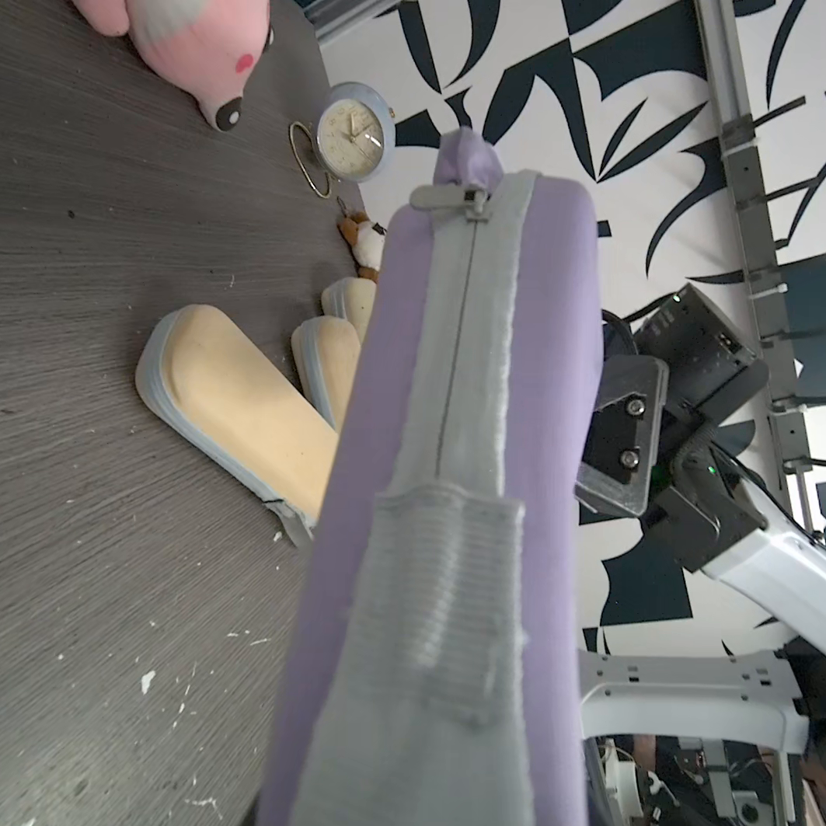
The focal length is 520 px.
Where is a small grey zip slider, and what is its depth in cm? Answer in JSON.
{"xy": [436, 196], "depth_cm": 11.2}
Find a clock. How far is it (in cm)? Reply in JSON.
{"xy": [353, 130], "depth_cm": 54.5}
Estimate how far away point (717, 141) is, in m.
0.614
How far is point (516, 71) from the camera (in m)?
0.667
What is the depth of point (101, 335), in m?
0.294
